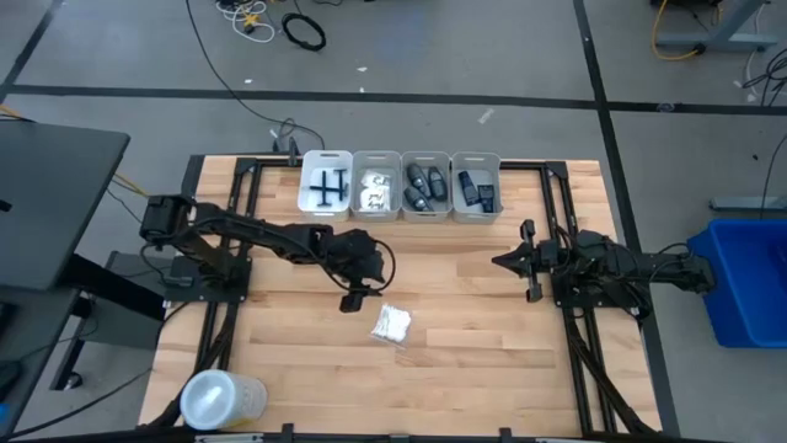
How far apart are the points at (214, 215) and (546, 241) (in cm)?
64.6
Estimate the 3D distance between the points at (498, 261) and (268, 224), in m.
0.50
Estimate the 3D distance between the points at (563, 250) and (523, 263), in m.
0.10
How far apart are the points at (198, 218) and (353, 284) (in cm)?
35.1
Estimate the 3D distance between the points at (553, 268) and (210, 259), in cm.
73.4
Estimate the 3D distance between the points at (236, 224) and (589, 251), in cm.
67.9
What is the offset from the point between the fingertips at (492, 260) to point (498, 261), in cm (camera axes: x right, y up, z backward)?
1.1, -0.2, 0.9
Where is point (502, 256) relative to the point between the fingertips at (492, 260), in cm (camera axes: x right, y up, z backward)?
2.0, 0.9, 0.7
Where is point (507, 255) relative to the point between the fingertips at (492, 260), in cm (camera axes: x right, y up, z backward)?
3.1, 1.2, 0.8
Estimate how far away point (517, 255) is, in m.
0.87
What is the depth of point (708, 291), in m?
0.89
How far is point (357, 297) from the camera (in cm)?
84.6
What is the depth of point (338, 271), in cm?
84.5
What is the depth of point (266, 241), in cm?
73.4
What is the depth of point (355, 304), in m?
0.84
